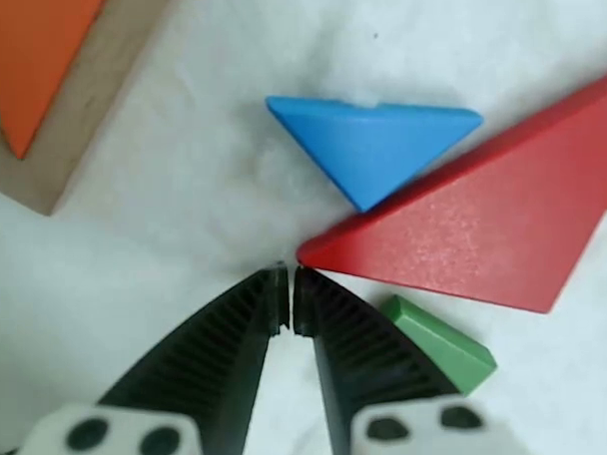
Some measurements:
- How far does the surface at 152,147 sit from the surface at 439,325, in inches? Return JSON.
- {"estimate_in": 3.5}
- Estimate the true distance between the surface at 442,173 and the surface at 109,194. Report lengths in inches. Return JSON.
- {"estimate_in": 3.2}
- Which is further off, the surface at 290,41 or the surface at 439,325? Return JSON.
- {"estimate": "surface at 439,325"}
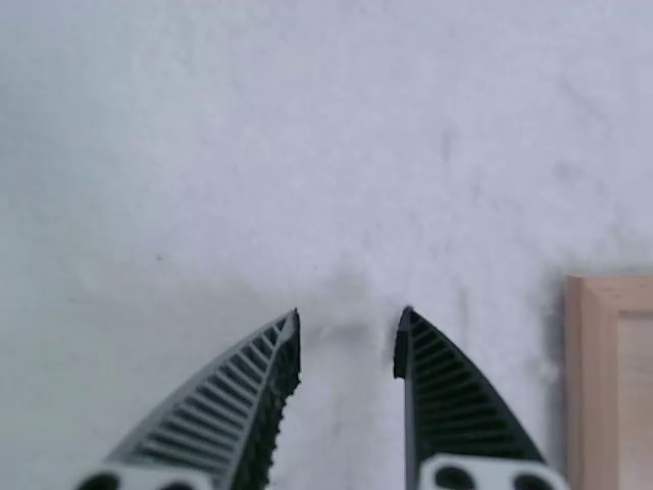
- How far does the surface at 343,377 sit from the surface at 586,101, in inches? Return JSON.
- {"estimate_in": 4.1}
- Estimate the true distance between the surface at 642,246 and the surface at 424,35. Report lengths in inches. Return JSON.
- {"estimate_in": 3.4}
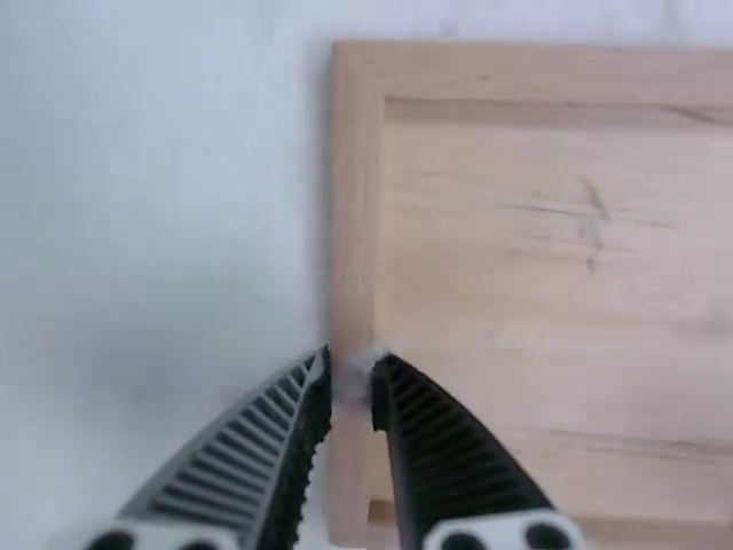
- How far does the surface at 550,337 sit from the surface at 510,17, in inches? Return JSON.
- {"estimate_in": 3.1}
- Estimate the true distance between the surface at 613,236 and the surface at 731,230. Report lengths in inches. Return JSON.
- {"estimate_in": 1.1}
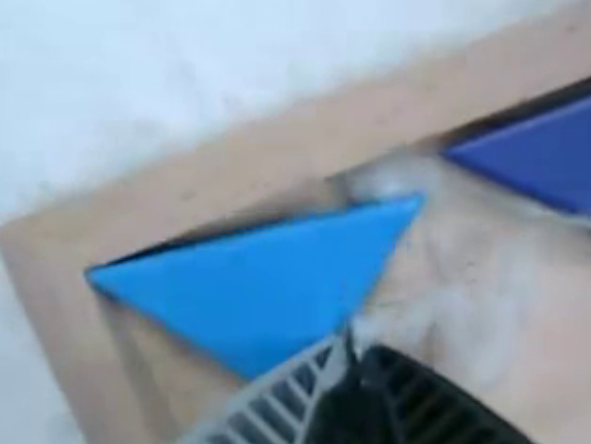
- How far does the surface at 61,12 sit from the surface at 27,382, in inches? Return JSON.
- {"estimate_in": 2.2}
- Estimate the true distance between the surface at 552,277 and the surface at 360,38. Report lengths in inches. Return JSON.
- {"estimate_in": 1.7}
